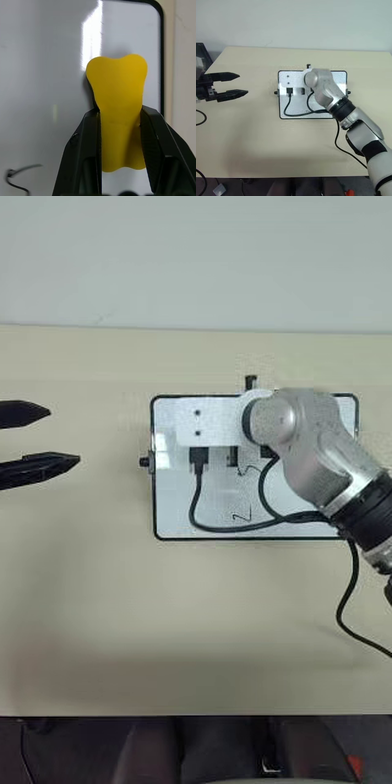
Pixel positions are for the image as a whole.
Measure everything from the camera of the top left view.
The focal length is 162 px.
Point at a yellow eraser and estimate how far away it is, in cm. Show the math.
Location: (118, 93)
Endpoints: (116, 59), (124, 166)
Size in the image = sqrt((124 - 116)^2 + (166 - 59)^2) = 107 px
True size: about 6.3 cm
Distance from the camera = focal length * true size / size in the image = 162 * 6.3 / 107 = 9.5 cm
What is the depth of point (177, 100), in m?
0.124
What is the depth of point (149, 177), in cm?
7.6
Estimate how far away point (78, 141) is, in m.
0.068
